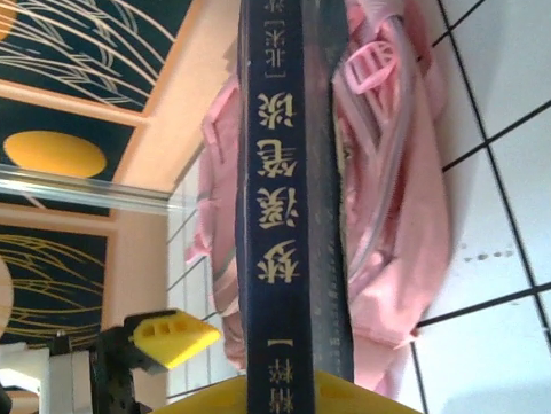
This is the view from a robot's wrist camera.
Prompt: Along the viewing direction, how far away is the point at (107, 337)?
Response: 12.5 inches

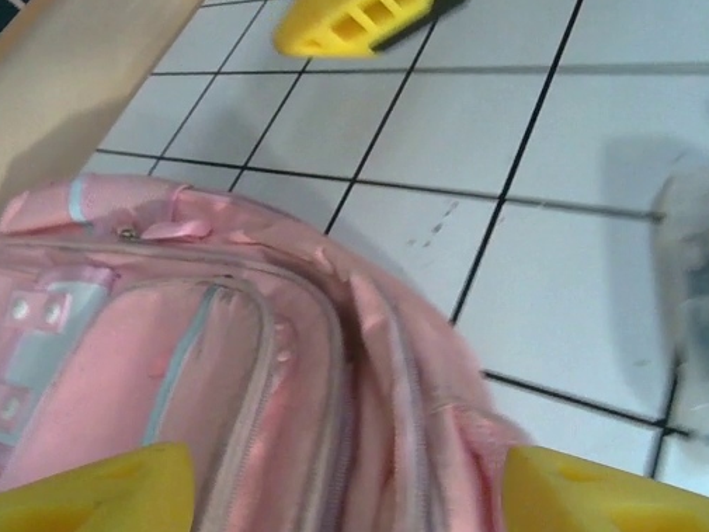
Prompt: Along the viewing direction, how far away is the point at (3, 500)?
Response: 2.7 inches

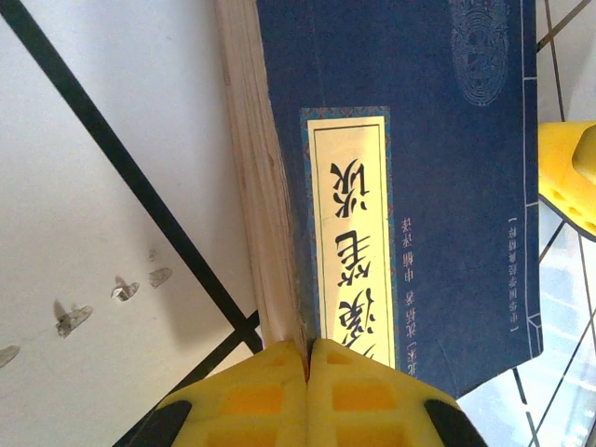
Prompt: Along the viewing direction, how far away is the point at (524, 277)?
Response: 5.8 inches

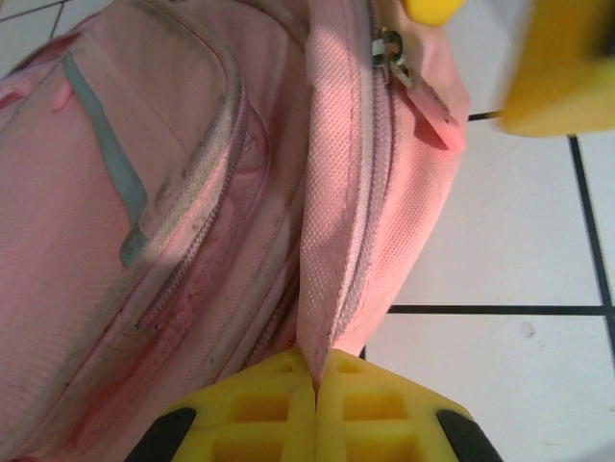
Prompt: Along the viewing direction, how far away is the point at (396, 277)?
Response: 4.2 inches

